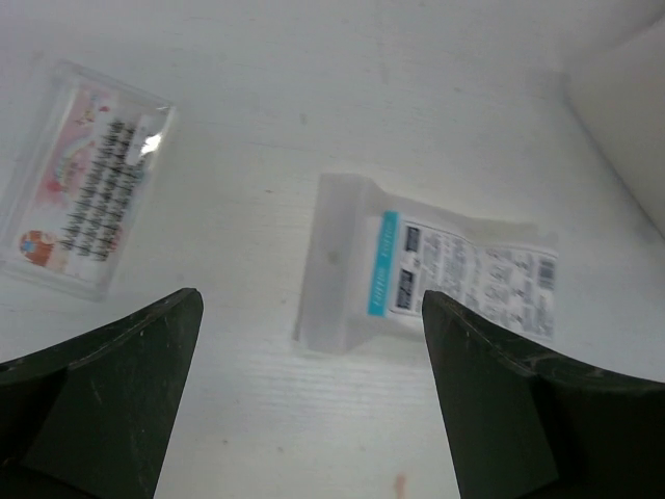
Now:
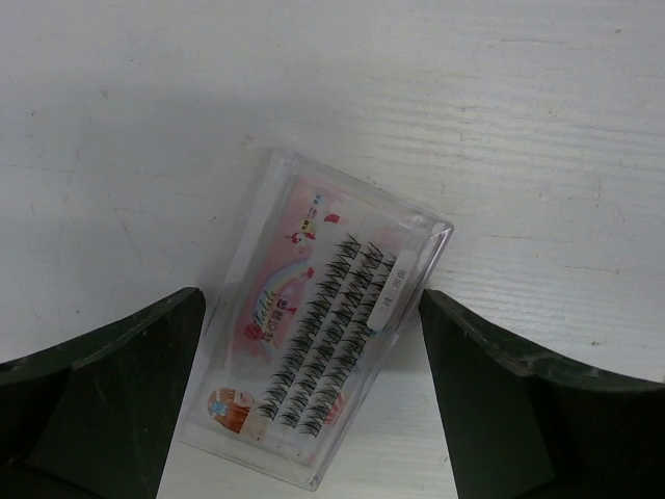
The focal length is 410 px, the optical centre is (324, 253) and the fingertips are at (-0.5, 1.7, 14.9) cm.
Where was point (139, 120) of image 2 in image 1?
out of view
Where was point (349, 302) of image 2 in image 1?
[120, 161]
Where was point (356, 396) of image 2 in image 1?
[129, 226]
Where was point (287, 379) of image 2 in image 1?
[80, 219]
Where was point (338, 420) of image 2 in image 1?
[119, 247]
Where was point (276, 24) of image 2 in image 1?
out of view
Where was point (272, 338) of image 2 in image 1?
[68, 189]
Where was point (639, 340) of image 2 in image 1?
[295, 190]
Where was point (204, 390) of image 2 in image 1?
[15, 231]
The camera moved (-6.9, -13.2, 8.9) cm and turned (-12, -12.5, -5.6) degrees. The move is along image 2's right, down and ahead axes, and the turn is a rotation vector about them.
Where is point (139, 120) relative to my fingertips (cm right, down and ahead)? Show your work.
In image 1: out of view, so can't triangulate
Estimated depth ≈ 14.0 cm
Right of the camera = (x - centre x) × depth / focal length = (139 - 324) × 14.0 / 410 = -6.3 cm
Down from the camera = (y - centre y) × depth / focal length = (120 - 253) × 14.0 / 410 = -4.5 cm
Offset = (right, down, depth) - fingertips = (-6.3, -4.5, 14.0) - (-0.5, 1.7, 14.9) = (-5.8, -6.2, -0.9) cm
Between the fingers? no
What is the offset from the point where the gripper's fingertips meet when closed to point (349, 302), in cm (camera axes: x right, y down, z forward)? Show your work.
In image 1: (120, 161)
Lens distortion: small
Corrected for the turn = (120, 161) rotated by (12, 12.5, 5.6) degrees = (225, 61)
Shift in y = 61 - 302 = -241 px
Pixels from centre = 61 - 253 = -192 px
Depth = (focal length × move down - pixels from centre × move ahead) / shift = (410 × (-13.2) - (-192) × 8.9) / (-241) = (-5412 - (-1708.8)) / (-241) = -3703.2 / (-241) = 15.4 cm
Right of the camera = (x - centre x) × depth / focal length = (349 - 324) × 15.4 / 410 = 0.9 cm
Down from the camera = (y - centre y) × depth / focal length = (302 - 253) × 15.4 / 410 = 1.8 cm
Offset = (right, down, depth) - fingertips = (0.9, 1.8, 15.4) - (-0.5, 1.7, 14.9) = (1.4, 0.1, 0.5) cm
Between the fingers? yes
